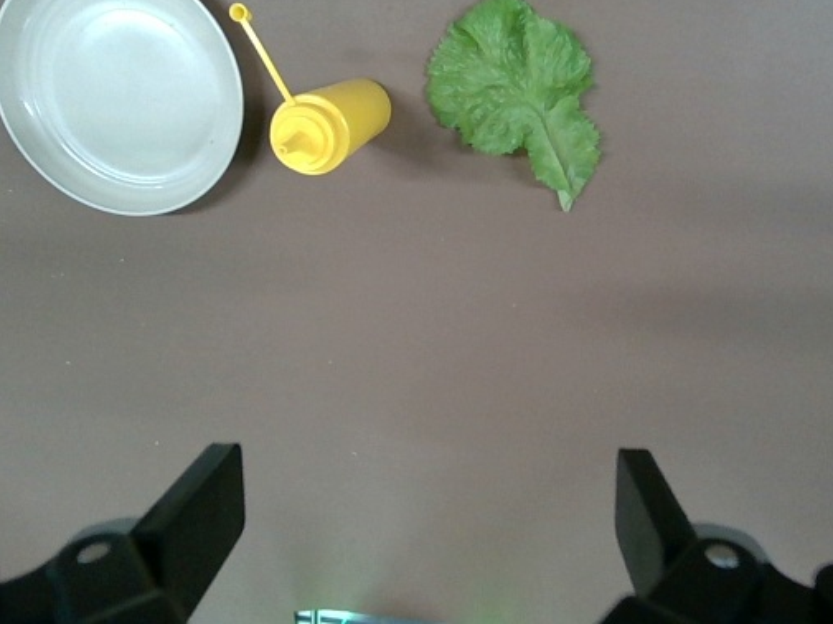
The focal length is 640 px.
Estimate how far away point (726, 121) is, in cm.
49.1
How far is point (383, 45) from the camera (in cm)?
49.0
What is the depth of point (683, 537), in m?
0.113
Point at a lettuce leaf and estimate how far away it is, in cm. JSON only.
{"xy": [508, 71], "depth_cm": 47.9}
